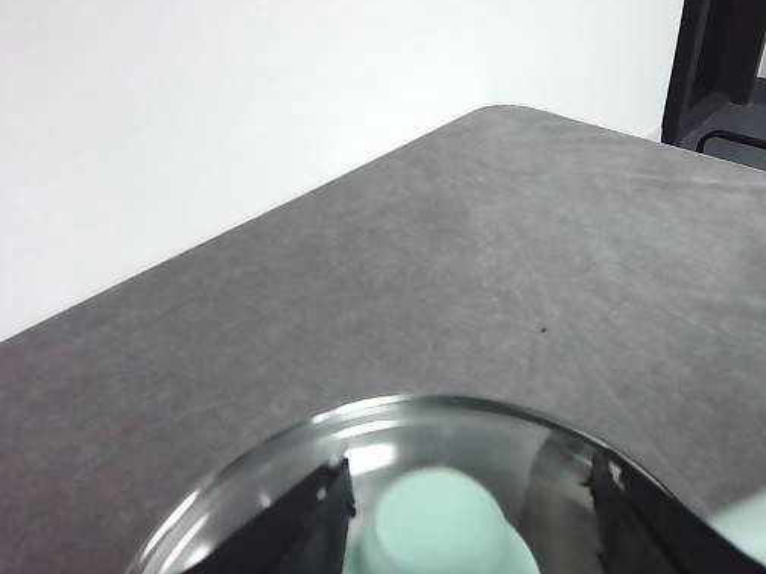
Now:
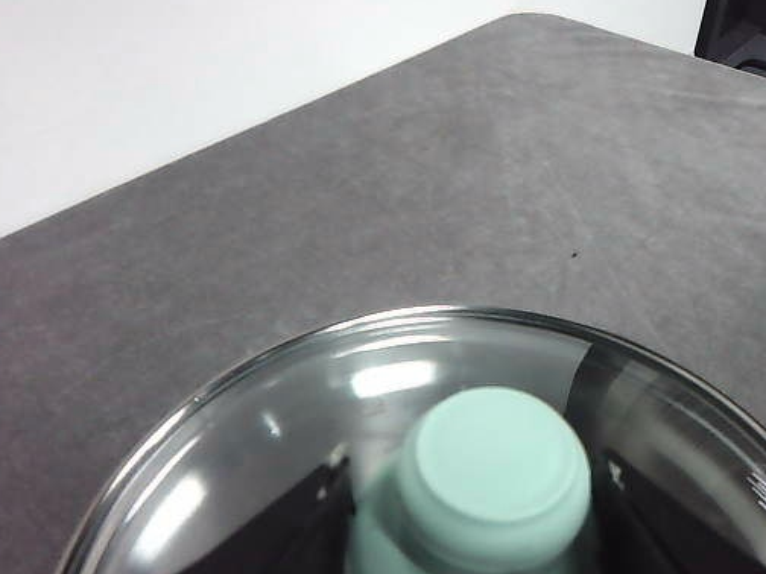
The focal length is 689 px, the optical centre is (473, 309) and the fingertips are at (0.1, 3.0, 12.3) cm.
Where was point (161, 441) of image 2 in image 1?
[177, 521]
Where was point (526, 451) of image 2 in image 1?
[460, 515]
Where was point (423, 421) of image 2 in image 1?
[381, 500]
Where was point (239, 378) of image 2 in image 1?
[239, 465]
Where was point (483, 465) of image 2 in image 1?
[428, 527]
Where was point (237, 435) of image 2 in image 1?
[239, 511]
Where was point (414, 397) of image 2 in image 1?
[384, 475]
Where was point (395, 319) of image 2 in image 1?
[371, 408]
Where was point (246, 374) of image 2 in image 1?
[245, 460]
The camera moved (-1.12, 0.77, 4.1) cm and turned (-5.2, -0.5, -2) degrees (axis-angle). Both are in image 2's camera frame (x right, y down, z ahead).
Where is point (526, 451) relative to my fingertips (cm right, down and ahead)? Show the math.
Same point in image 1: (460, 515)
Lens distortion: small
Corrected for the turn = (460, 515) rotated by (5.2, 0.5, 2) degrees = (460, 448)
Shift in x = 460 - 526 = -66 px
Pixels from centre = 460 - 473 = -13 px
Depth = (focal length * move right - pixels from centre * move ahead) / shift = (689 * (-1.12) - (-13) * 4.1) / (-66) = (-771.68 - (-53.3)) / (-66) = -718.38 / (-66) = 10.9 cm
Right of the camera = (x - centre x) * depth / focal length = (526 - 473) * 10.9 / 689 = 0.8 cm
Down from the camera = (y - centre y) * depth / focal length = (451 - 309) * 10.9 / 689 = 2.2 cm
From the fingertips = (right, down, depth) - fingertips = (0.8, 2.2, 10.9) - (0.1, 3.0, 12.3) = (0.7, -0.8, -1.4) cm
If I closed now, would that point be between the fingertips? maybe
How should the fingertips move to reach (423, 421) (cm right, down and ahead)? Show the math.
Same point in image 1: (381, 500)
Lens distortion: small
Corrected for the turn = (381, 500) rotated by (5.2, 0.5, 2) degrees = (384, 431)
Shift in x = 384 - 423 = -39 px
Pixels from centre = 384 - 473 = -89 px
Depth = (focal length * move right - pixels from centre * move ahead) / shift = (689 * (-1.12) - (-89) * 4.1) / (-39) = (-771.68 - (-364.9)) / (-39) = -406.78 / (-39) = 10.4 cm
Right of the camera = (x - centre x) * depth / focal length = (423 - 473) * 10.4 / 689 = -0.8 cm
Down from the camera = (y - centre y) * depth / focal length = (421 - 309) * 10.4 / 689 = 1.7 cm
From the fingertips = (right, down, depth) - fingertips = (-0.8, 1.7, 10.4) - (0.1, 3.0, 12.3) = (-0.9, -1.3, -1.9) cm
If I closed now, would that point be between the fingertips? no
